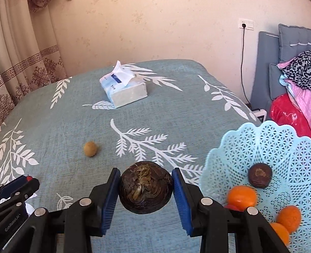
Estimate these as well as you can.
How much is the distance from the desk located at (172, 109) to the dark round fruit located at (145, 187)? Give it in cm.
about 26.8cm
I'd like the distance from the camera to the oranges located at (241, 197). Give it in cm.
about 15.3cm
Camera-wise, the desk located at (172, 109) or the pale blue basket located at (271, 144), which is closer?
the pale blue basket
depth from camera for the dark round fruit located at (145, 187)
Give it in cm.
about 9.6cm
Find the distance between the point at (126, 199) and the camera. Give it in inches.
about 3.8in
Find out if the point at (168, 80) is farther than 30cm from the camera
yes
